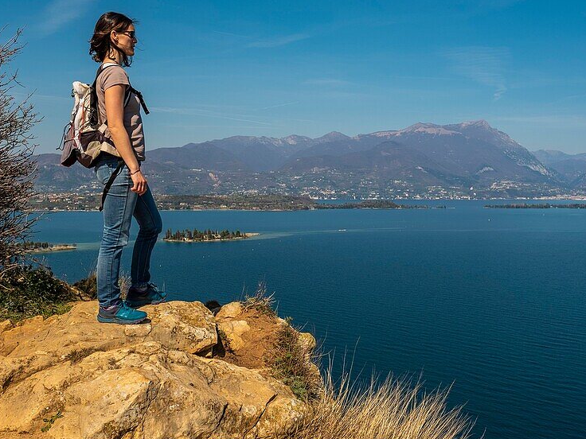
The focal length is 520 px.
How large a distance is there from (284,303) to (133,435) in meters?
40.7

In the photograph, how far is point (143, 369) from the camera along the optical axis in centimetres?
434

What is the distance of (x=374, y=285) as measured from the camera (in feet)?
174

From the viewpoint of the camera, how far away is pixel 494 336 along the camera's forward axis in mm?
35355

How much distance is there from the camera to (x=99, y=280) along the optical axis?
5.23 m

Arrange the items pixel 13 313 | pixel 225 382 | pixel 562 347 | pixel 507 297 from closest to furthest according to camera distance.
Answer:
pixel 225 382 → pixel 13 313 → pixel 562 347 → pixel 507 297

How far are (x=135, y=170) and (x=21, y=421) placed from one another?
7.34 ft

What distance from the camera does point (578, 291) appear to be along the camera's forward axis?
49.7 m

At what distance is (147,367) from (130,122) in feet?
7.63

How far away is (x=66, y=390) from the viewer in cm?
430

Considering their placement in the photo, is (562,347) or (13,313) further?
(562,347)

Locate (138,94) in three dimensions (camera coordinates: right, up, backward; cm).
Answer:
(-152, 124, -511)

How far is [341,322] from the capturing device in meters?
38.4

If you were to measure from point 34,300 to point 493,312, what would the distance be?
4056 cm

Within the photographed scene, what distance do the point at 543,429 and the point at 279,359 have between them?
69.0ft

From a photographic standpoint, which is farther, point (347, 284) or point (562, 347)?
point (347, 284)

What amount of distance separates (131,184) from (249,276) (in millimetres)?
55084

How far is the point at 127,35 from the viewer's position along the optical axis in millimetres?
5139

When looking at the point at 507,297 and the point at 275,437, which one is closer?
the point at 275,437

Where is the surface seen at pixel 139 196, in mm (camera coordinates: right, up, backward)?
(-1550, 241, -5303)

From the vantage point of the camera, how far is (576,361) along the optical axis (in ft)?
101

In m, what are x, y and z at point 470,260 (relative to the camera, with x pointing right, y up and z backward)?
(25.16, -5.80, -72.45)

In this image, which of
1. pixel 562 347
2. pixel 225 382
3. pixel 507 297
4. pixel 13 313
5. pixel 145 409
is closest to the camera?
pixel 145 409
